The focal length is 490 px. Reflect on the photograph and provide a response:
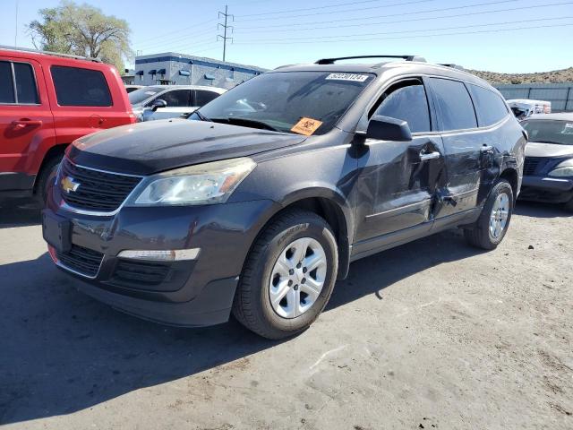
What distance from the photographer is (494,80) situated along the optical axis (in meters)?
61.4

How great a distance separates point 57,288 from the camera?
3705 millimetres

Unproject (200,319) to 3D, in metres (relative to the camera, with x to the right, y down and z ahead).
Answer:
(-0.48, 0.59, 2.76)

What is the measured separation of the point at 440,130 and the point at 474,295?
1450 millimetres

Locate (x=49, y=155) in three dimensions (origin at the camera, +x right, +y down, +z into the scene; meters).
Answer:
(-2.67, -0.67, 5.53)

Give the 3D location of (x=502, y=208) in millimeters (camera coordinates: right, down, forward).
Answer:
(2408, -75, 5461)

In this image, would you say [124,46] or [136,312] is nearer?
[136,312]

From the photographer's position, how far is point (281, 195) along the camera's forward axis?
2.87 meters

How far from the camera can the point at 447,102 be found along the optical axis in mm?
4449

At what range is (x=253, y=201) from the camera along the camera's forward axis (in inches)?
109

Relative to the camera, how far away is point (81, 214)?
2.85m

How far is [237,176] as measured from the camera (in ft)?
9.10

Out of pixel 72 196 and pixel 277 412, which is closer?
pixel 277 412

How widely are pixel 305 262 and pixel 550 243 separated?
423cm

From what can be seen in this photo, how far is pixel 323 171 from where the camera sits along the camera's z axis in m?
3.15

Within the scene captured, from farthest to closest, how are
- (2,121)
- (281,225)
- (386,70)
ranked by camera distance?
1. (2,121)
2. (386,70)
3. (281,225)

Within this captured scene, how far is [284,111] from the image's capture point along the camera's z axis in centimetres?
375

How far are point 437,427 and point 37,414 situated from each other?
196cm

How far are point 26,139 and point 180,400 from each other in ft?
13.1

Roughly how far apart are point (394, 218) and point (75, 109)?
398 centimetres

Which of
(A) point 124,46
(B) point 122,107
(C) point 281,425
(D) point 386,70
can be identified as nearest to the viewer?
(C) point 281,425

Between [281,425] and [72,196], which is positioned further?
[72,196]

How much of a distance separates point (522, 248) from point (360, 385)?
12.5 feet
